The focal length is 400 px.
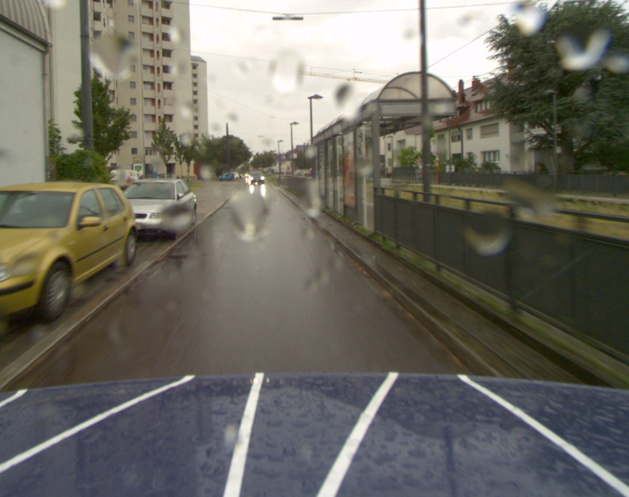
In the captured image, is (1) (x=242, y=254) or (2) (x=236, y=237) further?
(2) (x=236, y=237)

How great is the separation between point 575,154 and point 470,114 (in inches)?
832

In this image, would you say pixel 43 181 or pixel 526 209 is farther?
pixel 526 209

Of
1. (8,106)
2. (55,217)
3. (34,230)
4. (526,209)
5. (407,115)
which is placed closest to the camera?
(34,230)

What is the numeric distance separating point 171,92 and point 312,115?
5091cm

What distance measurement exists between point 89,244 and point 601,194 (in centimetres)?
1847

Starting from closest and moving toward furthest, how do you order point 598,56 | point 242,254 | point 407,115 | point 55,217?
point 55,217
point 407,115
point 242,254
point 598,56

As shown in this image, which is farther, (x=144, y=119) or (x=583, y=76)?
(x=144, y=119)

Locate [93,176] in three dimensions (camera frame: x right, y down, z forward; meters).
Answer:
(-8.85, -2.76, 14.36)

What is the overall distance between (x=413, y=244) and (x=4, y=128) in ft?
35.5

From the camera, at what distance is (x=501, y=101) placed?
97.3 feet

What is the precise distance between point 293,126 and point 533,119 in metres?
15.3

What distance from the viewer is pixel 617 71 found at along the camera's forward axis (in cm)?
2416

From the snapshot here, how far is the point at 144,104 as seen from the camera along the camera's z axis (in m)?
56.8

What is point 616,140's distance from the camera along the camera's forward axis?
29.7m

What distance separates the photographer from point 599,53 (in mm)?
23327

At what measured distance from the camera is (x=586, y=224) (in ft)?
38.4

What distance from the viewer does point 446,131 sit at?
2060 inches

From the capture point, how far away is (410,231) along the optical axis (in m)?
5.85

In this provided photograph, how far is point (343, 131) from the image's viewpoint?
9771mm

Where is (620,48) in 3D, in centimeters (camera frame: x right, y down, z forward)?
(1694, -1138, 2327)

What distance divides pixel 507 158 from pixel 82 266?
142 feet

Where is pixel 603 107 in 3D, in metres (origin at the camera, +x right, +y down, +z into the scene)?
(16.15, -8.20, 24.04)
